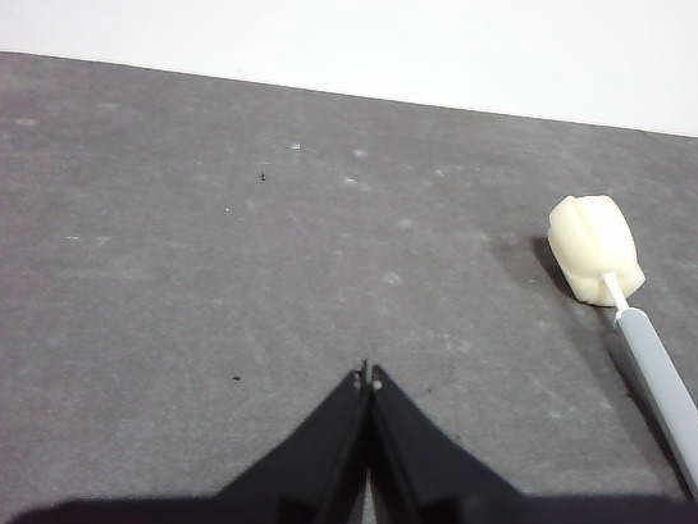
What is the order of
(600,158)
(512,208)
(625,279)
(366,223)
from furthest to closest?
(600,158), (512,208), (366,223), (625,279)

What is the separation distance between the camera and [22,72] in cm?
62.0

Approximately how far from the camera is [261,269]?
0.376 metres

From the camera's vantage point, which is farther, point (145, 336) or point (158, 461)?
point (145, 336)

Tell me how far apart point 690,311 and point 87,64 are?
0.653 meters

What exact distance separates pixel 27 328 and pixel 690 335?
401mm

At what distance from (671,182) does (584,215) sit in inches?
12.67

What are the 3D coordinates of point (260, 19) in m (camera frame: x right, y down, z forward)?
(-0.101, -0.279, 0.679)

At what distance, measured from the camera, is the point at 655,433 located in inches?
11.84

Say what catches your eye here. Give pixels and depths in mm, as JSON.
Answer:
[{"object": "brush", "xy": [644, 343], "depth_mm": 330}]

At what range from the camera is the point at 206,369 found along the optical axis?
29.3cm

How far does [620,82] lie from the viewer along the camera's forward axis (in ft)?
2.460

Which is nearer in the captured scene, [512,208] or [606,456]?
[606,456]

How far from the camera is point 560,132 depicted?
0.728m

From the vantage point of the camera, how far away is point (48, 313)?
0.313 meters

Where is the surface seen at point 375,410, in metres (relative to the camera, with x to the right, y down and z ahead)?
(0.005, 0.027, 0.106)

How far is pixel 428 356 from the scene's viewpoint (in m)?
0.326

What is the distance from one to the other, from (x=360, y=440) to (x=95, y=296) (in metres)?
0.264
